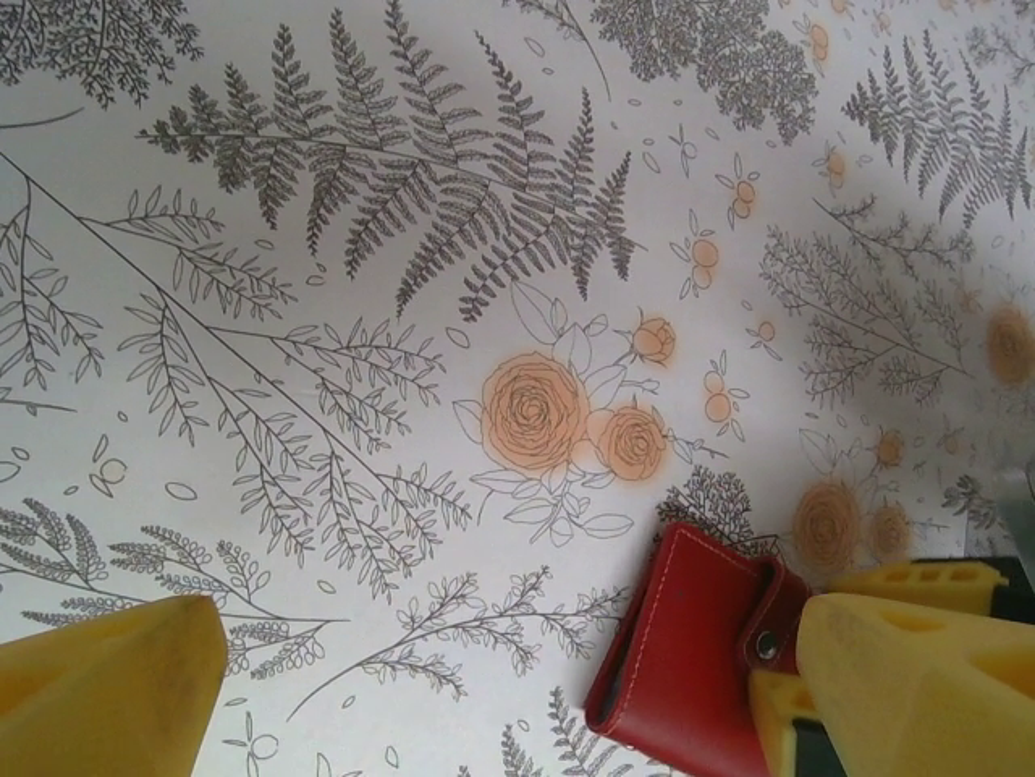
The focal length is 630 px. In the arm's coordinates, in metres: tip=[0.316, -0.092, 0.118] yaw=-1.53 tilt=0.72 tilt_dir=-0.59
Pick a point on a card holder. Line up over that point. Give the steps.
Card holder: at (688, 648)
Going straight down, the gripper lands at: (372, 543)
Error right in the image: about 0.105 m
Error up in the image: about -0.041 m
Image right, in the arm's axes = (cos(yaw), sin(yaw)) = (cos(-1.53), sin(-1.53)) = (0.041, -0.999)
Image up, in the arm's axes = (-sin(yaw), cos(yaw)) = (0.999, 0.041)
Move = error right * image right + error up * image up = 0.105 * (0.041, -0.999) + (-0.041) * (0.999, 0.041) = (-0.037, -0.107) m
Target = tip + move = (0.316, -0.092) + (-0.037, -0.107) = (0.279, -0.199) m
Length of the move = sqrt((-0.037)^2 + (-0.107)^2) = 0.113 m
Lined up before the move (within 0.02 m)? 0.113 >= 0.02, so no
